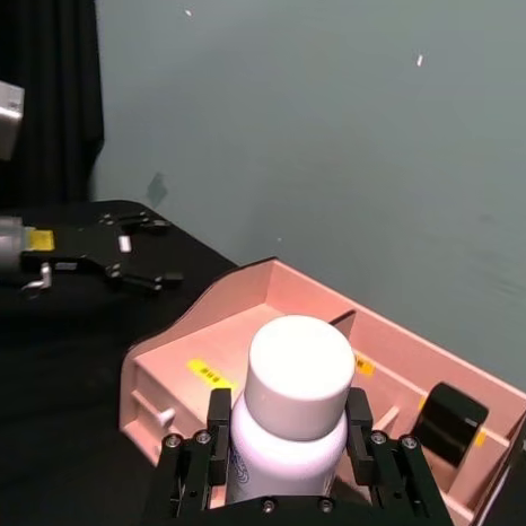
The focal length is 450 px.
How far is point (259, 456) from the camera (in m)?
0.138
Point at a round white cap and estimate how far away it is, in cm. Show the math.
Position in the image: (300, 369)
Opposite edges: (282, 437), (312, 319)
Size in the image = sqrt((312 - 282)**2 + (437 - 319)**2) = 122 px
Actual size ~ 3.8 cm
Distance = focal length * actual size / size in the image = 450 * 3.8 / 122 = 14.0 cm
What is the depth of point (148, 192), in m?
0.933
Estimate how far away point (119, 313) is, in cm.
57.3
